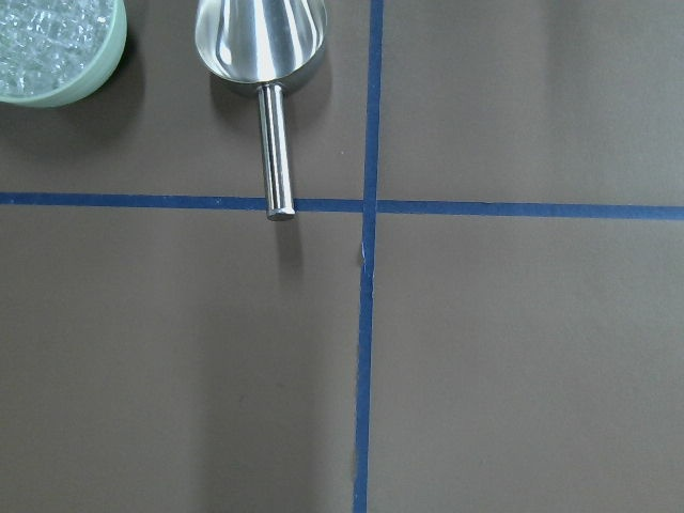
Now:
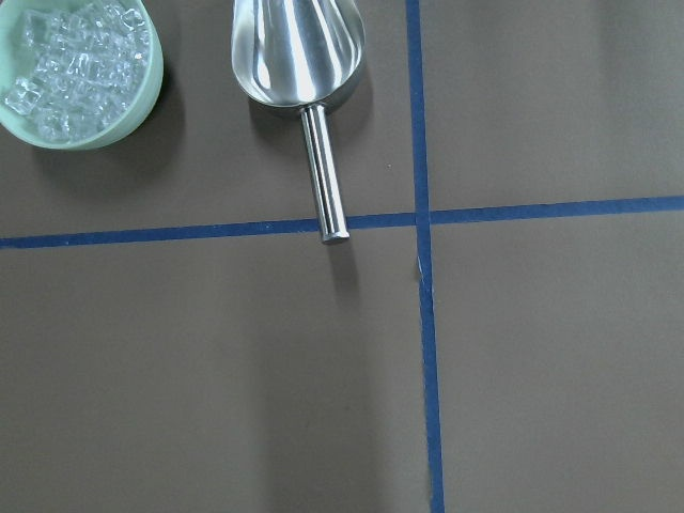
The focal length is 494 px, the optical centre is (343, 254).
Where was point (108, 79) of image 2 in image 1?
[69, 40]
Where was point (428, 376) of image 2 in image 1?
[361, 359]
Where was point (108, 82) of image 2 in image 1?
[68, 43]
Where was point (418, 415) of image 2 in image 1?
[349, 395]
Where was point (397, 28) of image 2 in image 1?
[360, 22]
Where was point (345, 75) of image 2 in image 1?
[305, 59]
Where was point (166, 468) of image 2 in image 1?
[93, 435]
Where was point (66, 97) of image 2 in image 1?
[24, 53]
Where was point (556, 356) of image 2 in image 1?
[484, 347]
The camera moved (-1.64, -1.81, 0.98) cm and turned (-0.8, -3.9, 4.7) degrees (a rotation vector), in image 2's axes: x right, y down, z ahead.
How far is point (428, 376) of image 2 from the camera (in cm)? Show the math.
Same point in image 1: (361, 359)
Lens distortion: small
With the camera's turn undone = (361, 359) rotated by (0.8, 3.9, -4.7) degrees = (403, 349)
Disparity in y = 349 − 376 = -27 px
Pixels from centre = 349 − 254 = 95 px
Depth = (focal length × move down − pixels from centre × move ahead) ÷ disparity = (494 × (-1.81) − 95 × 0.98) ÷ (-27) = (-894.14 − 93.1) ÷ (-27) = -987.24 ÷ (-27) = 36.6 cm
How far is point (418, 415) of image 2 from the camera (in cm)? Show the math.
Same point in image 1: (349, 395)
Lens distortion: small
With the camera's turn undone = (349, 395) rotated by (0.8, 3.9, -4.7) degrees = (394, 386)
Disparity in y = 386 − 415 = -29 px
Pixels from centre = 386 − 254 = 132 px
Depth = (focal length × move down − pixels from centre × move ahead) ÷ disparity = (494 × (-1.81) − 132 × 0.98) ÷ (-29) = (-894.14 − 129.36) ÷ (-29) = -1023.5 ÷ (-29) = 35.3 cm
